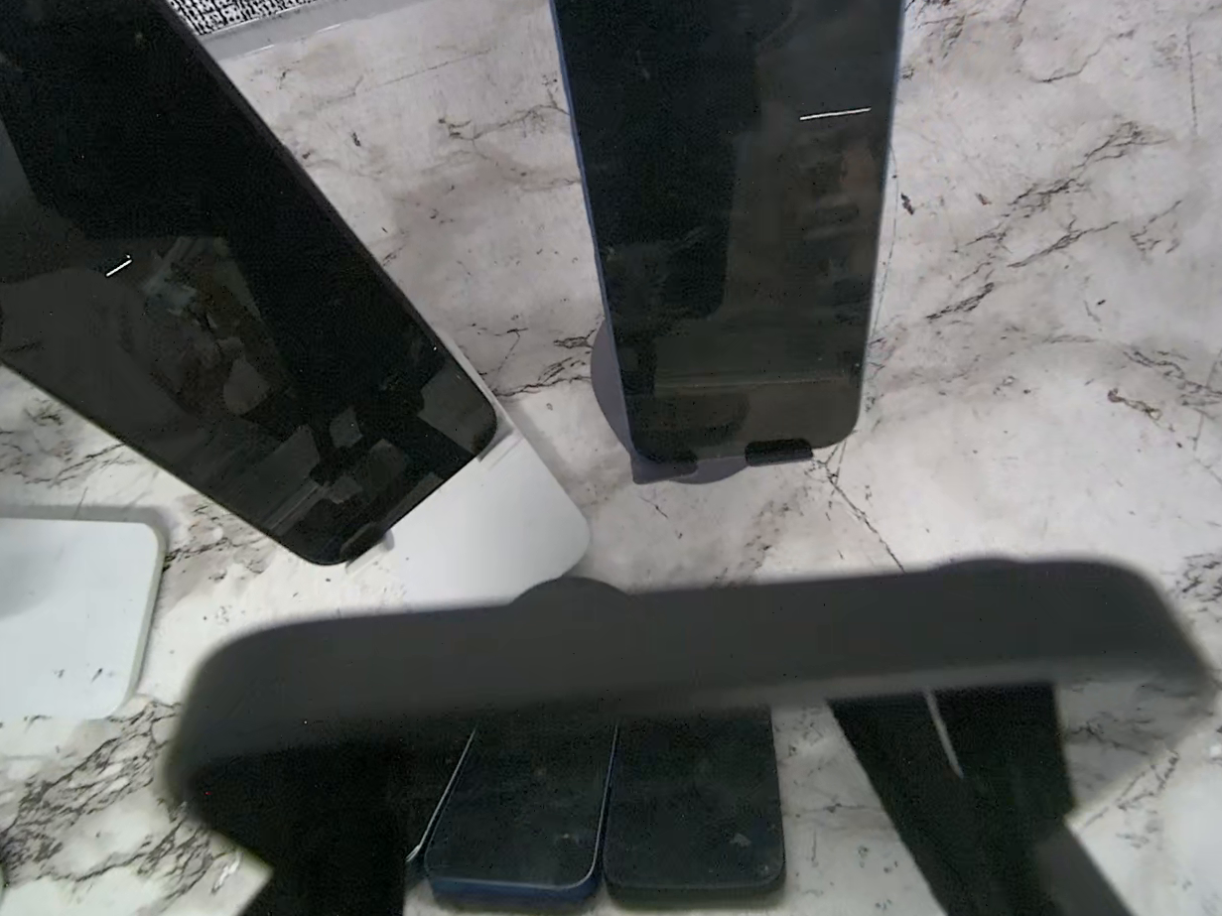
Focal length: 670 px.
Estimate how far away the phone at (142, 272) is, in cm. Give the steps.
True span ~ 7.1 cm
Opposite edges: (21, 374), (287, 151)
Apparent span = sqrt((287 - 21)**2 + (374 - 151)**2) = 347 px
Depth = focal length * true span / apparent span = 670 * 7.1 / 347 = 13.7 cm
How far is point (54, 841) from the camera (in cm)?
23.8
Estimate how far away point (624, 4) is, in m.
0.134
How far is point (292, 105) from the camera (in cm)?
32.2
